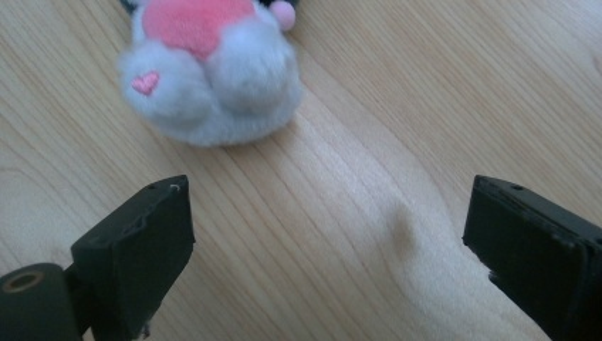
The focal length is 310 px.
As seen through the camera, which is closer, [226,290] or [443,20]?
[226,290]

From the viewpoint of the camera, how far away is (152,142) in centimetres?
13.0

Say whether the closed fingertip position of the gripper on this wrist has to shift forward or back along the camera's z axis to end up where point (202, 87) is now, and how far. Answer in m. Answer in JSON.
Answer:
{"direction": "back", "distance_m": 0.019}

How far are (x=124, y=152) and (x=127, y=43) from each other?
0.172ft

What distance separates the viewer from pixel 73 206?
0.408ft

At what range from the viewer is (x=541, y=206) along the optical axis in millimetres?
71

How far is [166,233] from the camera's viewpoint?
77 mm

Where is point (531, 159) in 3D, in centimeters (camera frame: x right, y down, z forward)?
(9.9, -0.5, 13.1)

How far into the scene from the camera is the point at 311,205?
0.126m

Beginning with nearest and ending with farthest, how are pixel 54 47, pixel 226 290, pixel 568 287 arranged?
pixel 568 287, pixel 226 290, pixel 54 47

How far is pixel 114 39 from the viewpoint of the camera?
14.1cm

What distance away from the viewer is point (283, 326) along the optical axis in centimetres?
11.6

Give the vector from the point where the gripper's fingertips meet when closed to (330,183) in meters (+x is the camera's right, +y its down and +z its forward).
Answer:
(0.004, -0.003, 0.015)

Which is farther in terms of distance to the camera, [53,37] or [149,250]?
[53,37]

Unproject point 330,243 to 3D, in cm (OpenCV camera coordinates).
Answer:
(1.2, 2.9, 12.3)

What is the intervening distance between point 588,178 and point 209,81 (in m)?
0.157

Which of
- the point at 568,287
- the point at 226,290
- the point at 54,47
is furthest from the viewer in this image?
the point at 54,47

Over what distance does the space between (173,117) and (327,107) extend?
0.216ft

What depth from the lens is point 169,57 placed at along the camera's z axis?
0.090 meters

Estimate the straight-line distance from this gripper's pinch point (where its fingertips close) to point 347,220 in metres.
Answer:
0.020

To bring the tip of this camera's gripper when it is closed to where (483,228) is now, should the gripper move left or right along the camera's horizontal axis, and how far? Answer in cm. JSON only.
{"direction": "right", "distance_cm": 4.2}

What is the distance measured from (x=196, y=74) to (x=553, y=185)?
0.147 meters

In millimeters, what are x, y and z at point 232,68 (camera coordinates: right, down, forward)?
(-20, -30, 91)

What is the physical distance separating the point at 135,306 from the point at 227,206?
63mm

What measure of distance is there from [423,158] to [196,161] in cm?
9.6

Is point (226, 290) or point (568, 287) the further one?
point (226, 290)

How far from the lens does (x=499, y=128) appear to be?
13.4cm
